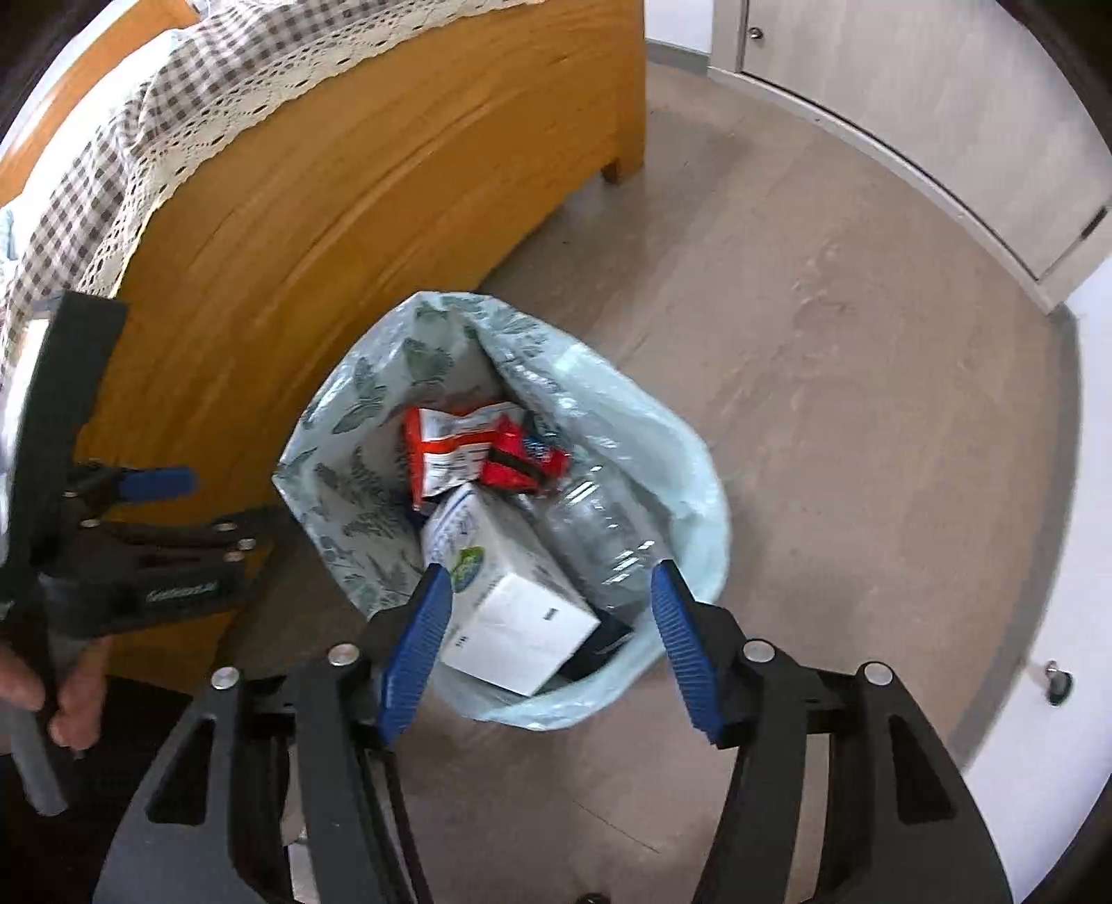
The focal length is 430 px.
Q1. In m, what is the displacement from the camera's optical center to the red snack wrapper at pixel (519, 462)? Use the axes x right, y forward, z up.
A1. [-0.030, 0.385, -0.001]

